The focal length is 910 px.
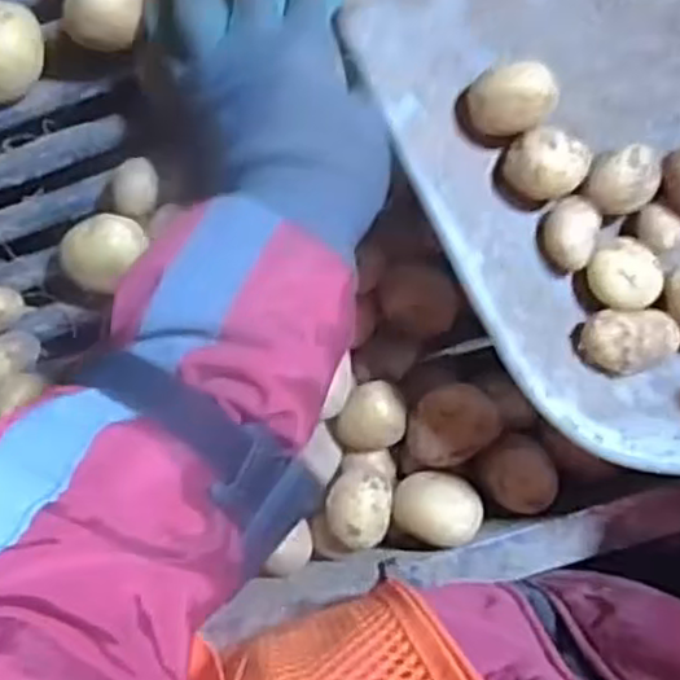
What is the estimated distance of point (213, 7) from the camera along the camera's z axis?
412mm

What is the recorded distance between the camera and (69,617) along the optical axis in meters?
0.280

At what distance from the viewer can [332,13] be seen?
39.6 centimetres

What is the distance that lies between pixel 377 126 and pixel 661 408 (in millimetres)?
171

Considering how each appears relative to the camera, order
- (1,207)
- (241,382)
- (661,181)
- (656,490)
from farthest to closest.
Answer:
(1,207) → (656,490) → (661,181) → (241,382)

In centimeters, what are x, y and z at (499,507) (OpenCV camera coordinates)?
(8.1, 8.5, 49.2)

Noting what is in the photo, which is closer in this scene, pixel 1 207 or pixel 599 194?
pixel 599 194

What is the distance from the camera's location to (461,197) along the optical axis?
15.70 inches

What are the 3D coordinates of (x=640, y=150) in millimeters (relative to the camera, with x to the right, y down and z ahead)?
(124, -79, 390)

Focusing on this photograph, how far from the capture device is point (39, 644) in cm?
27.2

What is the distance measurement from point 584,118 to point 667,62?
0.039m

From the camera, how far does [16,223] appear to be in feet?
1.684

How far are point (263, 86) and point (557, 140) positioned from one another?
129 millimetres

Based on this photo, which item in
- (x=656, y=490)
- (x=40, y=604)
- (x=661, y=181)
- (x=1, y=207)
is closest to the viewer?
(x=40, y=604)

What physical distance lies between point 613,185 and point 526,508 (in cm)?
17.8

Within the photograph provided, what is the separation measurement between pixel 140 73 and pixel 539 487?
301 millimetres

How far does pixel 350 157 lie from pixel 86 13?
167 millimetres

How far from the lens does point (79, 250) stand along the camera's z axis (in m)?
0.473

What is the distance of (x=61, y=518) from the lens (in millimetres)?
288

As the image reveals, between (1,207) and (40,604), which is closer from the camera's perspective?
(40,604)

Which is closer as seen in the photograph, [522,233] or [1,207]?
[522,233]

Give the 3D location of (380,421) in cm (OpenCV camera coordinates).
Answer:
(2.0, 4.1, 47.7)

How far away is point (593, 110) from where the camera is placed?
0.402 meters
